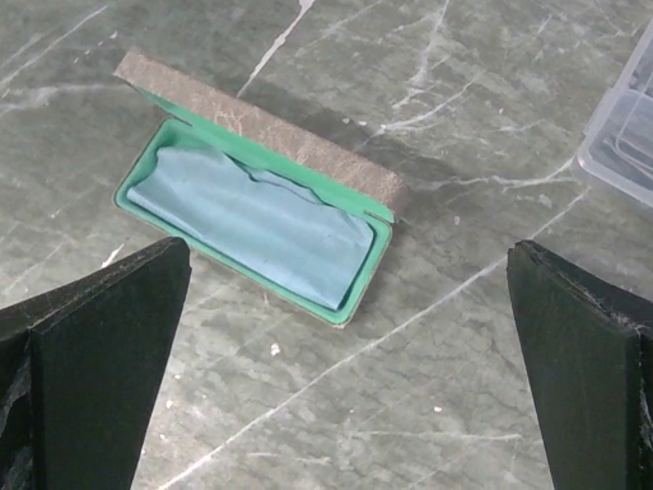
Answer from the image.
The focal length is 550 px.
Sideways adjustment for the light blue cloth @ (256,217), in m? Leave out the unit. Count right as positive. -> -0.062
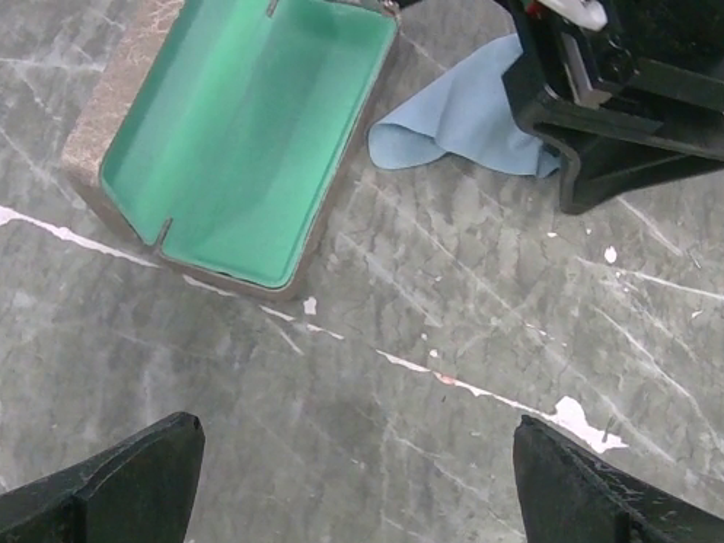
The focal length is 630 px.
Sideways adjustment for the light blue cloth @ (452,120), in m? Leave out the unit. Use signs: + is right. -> 0.040
